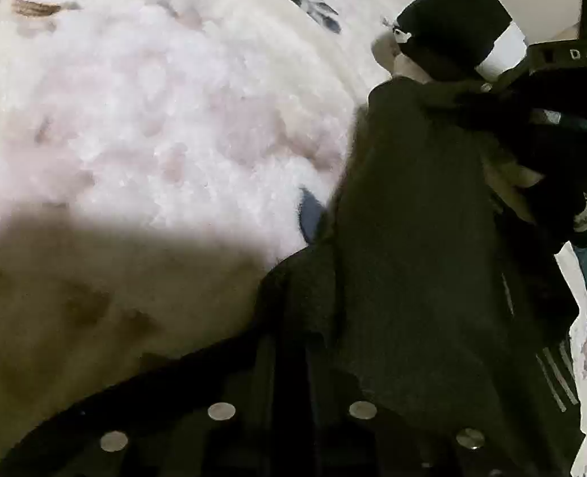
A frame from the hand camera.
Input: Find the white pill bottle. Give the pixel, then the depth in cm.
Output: No white pill bottle in view, so I can't say.
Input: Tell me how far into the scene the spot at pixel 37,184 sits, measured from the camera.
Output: 8.4 cm
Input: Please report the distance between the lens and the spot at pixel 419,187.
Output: 18.4 cm
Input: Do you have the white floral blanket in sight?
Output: yes
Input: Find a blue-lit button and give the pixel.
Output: I can't tell, because I don't see any blue-lit button.
